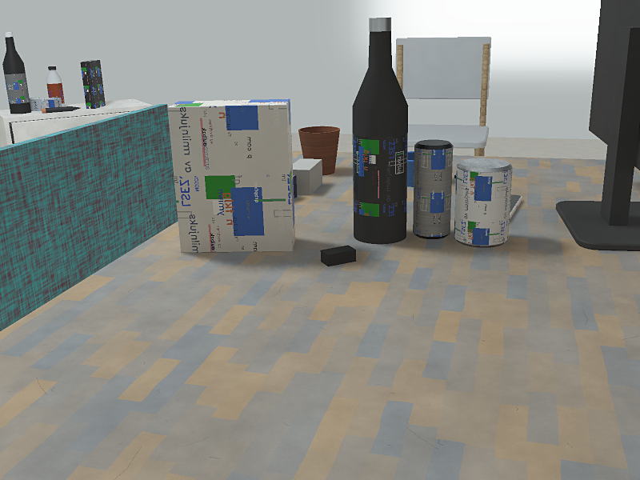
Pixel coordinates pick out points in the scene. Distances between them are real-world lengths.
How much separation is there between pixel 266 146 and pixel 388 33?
217mm

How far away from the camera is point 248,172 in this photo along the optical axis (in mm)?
922

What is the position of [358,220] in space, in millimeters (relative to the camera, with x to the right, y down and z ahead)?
(54, -28, 981)

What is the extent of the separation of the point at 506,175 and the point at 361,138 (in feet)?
0.653

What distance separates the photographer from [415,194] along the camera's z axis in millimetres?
983

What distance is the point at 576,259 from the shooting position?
0.896 m

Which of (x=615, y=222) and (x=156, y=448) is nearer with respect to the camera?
(x=156, y=448)

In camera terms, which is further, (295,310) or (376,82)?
(376,82)

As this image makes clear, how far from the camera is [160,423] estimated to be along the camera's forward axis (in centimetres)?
56.2

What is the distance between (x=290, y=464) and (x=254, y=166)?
19.34 inches

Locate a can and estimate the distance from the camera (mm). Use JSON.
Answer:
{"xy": [432, 189], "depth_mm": 962}

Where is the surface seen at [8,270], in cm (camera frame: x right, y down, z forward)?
(-53.6, 5.2, 120.1)

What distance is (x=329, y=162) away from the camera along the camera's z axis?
1.380 m

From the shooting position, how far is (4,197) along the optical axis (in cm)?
118.1

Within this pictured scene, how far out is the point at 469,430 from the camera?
0.542m

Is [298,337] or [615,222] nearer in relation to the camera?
[298,337]

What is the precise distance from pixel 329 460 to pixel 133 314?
13.55 inches

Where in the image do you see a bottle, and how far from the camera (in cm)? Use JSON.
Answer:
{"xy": [380, 146], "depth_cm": 93.1}

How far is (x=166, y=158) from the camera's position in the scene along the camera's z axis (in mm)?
1715
